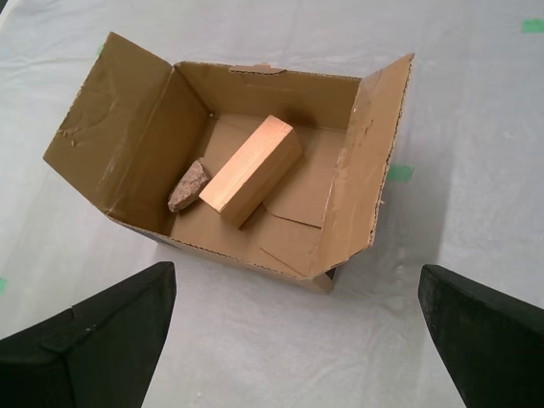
Question: how far between the spot at pixel (281, 253) and the spot at pixel (532, 322)
Answer in mm. Digits only.
Answer: 347

Question: How far into the scene is the spot at pixel (281, 253), counting from the camera, in mm? Digits only.
Answer: 416

Question: Depth to the spot at pixel (323, 311), please. Answer in mm. Digits only.
Answer: 386

Question: Tell me the distance from the viewpoint to the spot at pixel (296, 344). Answer in mm. Digits only.
Answer: 381

Question: Guess how far the spot at pixel (17, 84) is from the lens. Answer in mm. Digits only.
Answer: 652

Question: quick check: the spot at pixel (532, 322) or the spot at pixel (228, 325) closer to cam?
Answer: spot at pixel (532, 322)

